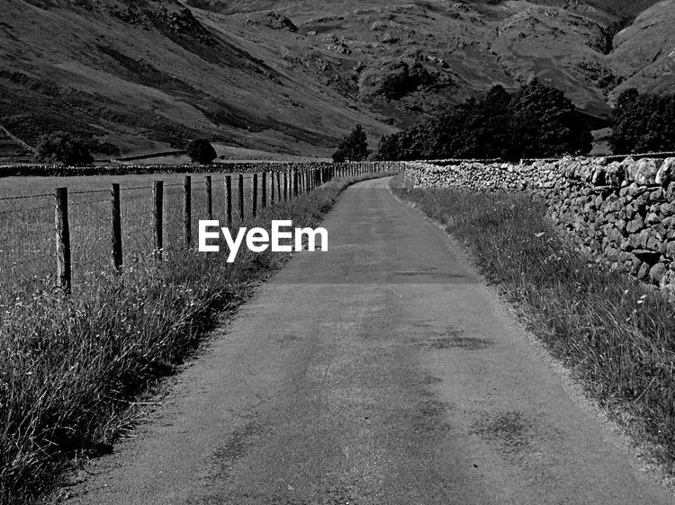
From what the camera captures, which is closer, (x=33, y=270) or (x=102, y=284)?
(x=102, y=284)

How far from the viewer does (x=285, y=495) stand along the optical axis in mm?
4572

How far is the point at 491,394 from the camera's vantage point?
6.59m

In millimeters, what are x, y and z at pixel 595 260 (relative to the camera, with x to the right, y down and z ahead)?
(4335, 127, 12443)

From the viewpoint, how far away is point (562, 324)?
27.1ft

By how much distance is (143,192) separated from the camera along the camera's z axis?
38914mm

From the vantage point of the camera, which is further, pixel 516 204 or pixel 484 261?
pixel 516 204

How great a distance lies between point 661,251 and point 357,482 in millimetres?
6592

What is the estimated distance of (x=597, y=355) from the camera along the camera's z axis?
7043mm

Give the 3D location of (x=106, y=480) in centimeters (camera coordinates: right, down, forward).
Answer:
(-151, 149, 489)

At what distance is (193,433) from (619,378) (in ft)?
11.9

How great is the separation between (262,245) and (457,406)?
1075 cm

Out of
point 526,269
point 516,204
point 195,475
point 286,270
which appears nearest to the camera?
point 195,475

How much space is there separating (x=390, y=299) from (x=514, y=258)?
274cm

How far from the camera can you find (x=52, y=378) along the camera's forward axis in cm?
582

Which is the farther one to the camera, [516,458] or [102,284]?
[102,284]

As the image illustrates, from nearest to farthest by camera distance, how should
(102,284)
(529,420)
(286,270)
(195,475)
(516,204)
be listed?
1. (195,475)
2. (529,420)
3. (102,284)
4. (286,270)
5. (516,204)

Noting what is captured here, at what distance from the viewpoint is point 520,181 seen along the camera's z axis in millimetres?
26267

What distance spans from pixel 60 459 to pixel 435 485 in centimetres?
256

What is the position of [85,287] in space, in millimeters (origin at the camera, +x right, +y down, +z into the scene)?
(-3315, 465, 9760)

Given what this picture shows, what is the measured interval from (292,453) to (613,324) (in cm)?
399

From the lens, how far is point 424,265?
14.4m

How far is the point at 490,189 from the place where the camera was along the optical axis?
2968cm
